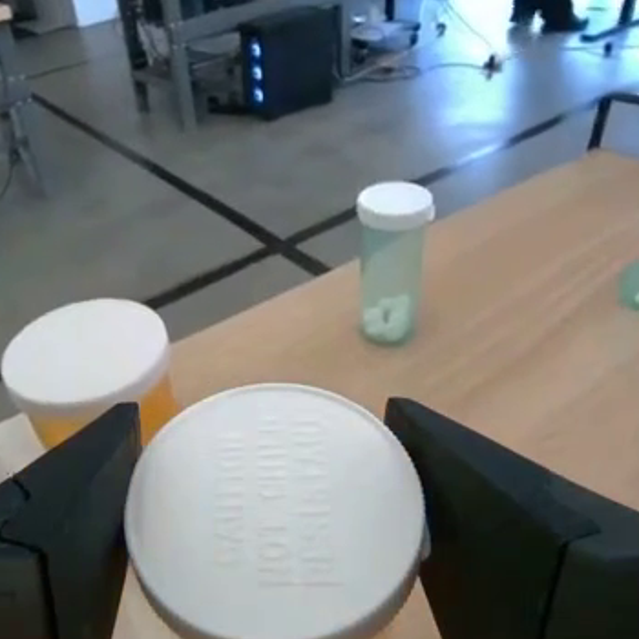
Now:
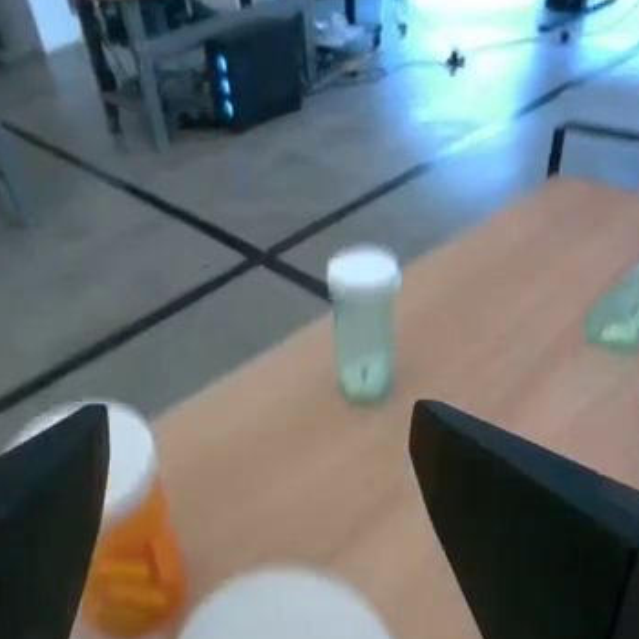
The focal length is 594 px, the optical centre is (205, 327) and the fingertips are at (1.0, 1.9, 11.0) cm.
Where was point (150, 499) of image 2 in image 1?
[157, 390]
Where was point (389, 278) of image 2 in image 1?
[423, 209]
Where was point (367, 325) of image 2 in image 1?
[394, 266]
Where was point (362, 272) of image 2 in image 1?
[394, 202]
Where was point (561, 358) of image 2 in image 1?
[593, 317]
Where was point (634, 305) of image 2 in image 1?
out of view
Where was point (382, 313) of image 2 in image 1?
[411, 247]
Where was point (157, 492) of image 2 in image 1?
[165, 385]
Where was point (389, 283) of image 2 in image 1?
[422, 214]
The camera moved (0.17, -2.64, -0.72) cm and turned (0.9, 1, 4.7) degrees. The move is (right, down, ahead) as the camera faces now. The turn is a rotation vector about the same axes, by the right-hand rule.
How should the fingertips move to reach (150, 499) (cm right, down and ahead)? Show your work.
Same point in image 1: (157, 390)
Lens distortion: small
Without the rotation = (157, 390) rotated by (-0.9, -1, -4.7) degrees = (152, 404)
Disparity in y = 404 − 499 = -95 px
Pixels from centre = 404 − 327 = 77 px
Depth = (focal length × move down − pixels from centre × move ahead) / disparity = (594 × (-2.64) − 77 × (-0.72)) / (-95) = (-1568.16 − (-55.44)) / (-95) = -1512.72 / (-95) = 15.9 cm
Right of the camera = (x − centre x) × depth / focal length = (150 − 205) × 15.9 / 594 = -1.5 cm
Down from the camera = (y − centre y) × depth / focal length = (499 − 327) × 15.9 / 594 = 4.6 cm
Offset = (right, down, depth) − fingertips = (-1.5, 4.6, 15.9) − (1.0, 1.9, 11.0) = (-2.5, 2.7, 4.9) cm
Would closing now pinch that exact spot? no
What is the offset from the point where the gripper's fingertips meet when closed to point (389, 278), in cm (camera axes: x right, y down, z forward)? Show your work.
Same point in image 1: (423, 209)
Lens distortion: small
Without the rotation = (423, 209) rotated by (-0.9, -1, -4.7) degrees = (401, 202)
Disparity in y = 202 − 278 = -76 px
Pixels from centre = 202 − 327 = -125 px
Depth = (focal length × move down − pixels from centre × move ahead) / disparity = (594 × (-2.64) − (-125) × (-0.72)) / (-76) = (-1568.16 − 90) / (-76) = -1658.16 / (-76) = 21.8 cm
Right of the camera = (x − centre x) × depth / focal length = (389 − 205) × 21.8 / 594 = 6.8 cm
Down from the camera = (y − centre y) × depth / focal length = (278 − 327) × 21.8 / 594 = -1.8 cm
Offset = (right, down, depth) − fingertips = (6.8, -1.8, 21.8) − (1.0, 1.9, 11.0) = (5.8, -3.7, 10.8) cm
Would closing now pinch that exact spot? no
